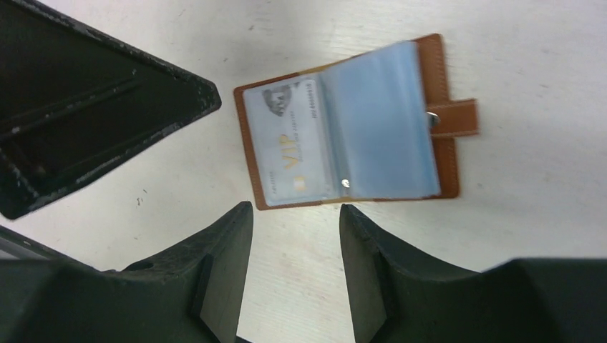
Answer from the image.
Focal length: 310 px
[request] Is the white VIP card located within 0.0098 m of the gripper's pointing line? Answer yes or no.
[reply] no
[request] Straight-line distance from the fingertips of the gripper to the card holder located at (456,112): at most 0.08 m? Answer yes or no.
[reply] no
